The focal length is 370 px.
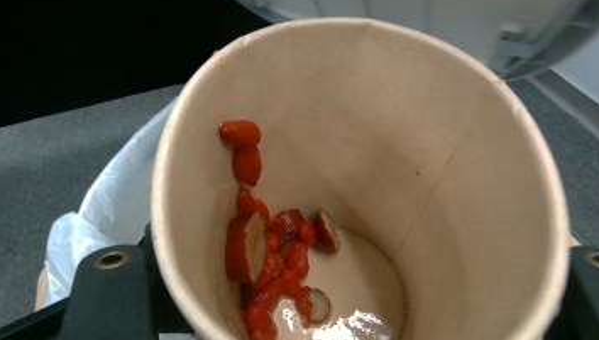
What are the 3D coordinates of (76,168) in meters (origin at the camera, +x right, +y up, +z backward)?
(-0.790, 0.006, -1.301)

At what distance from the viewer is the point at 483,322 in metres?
0.07

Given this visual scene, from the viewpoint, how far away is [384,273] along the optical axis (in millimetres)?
161

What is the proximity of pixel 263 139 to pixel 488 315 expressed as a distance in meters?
0.08

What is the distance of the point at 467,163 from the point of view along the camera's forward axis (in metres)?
0.09

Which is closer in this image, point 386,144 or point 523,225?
point 523,225

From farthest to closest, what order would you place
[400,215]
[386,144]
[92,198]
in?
[92,198] → [400,215] → [386,144]

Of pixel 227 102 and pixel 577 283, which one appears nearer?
pixel 577 283

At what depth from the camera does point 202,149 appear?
83 mm

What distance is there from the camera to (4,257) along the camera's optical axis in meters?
1.09

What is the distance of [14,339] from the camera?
0.07 m

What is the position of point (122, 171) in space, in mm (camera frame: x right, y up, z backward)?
(-95, -1, -198)

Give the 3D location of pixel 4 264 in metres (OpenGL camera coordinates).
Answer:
(-0.863, -0.277, -1.073)

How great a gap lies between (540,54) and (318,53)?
12.0 centimetres

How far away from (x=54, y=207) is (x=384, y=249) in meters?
1.33

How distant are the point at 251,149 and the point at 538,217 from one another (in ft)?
0.23

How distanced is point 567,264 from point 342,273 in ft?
0.33

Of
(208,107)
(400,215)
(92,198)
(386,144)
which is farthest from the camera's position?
(92,198)

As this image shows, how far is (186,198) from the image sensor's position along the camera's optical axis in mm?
77

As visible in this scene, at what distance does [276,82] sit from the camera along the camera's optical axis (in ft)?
0.33

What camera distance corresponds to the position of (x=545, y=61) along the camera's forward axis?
0.525 ft

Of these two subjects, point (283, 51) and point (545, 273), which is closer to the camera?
point (545, 273)
